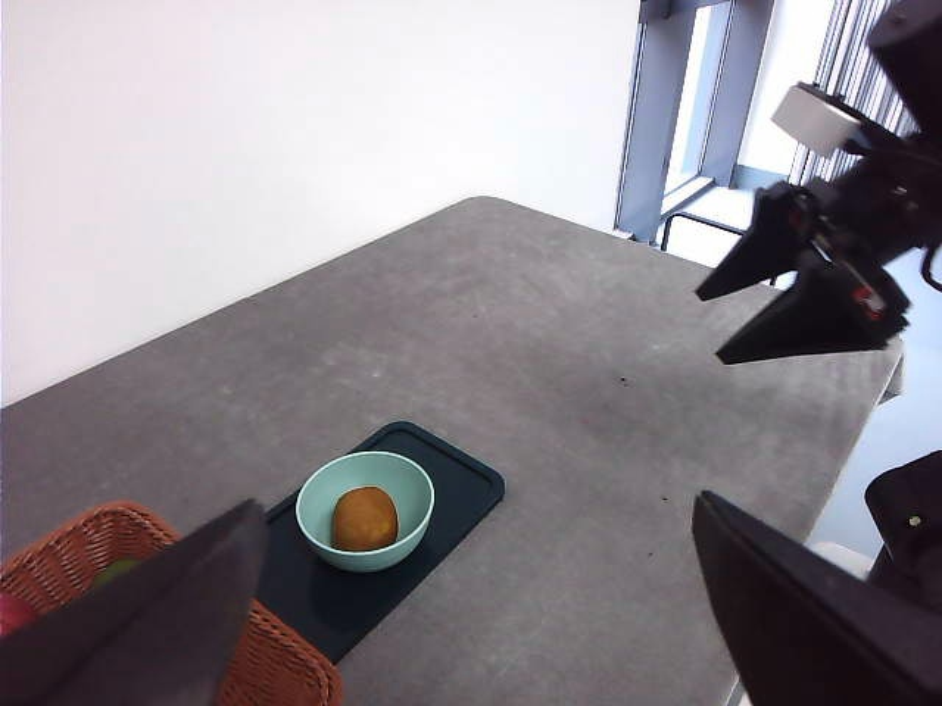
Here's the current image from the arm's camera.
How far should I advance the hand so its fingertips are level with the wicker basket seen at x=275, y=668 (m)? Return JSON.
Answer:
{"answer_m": 0.266}
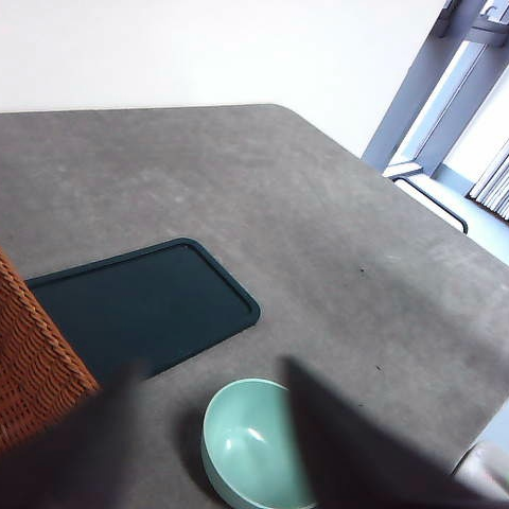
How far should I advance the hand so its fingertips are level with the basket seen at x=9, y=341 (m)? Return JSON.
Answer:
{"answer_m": 0.275}
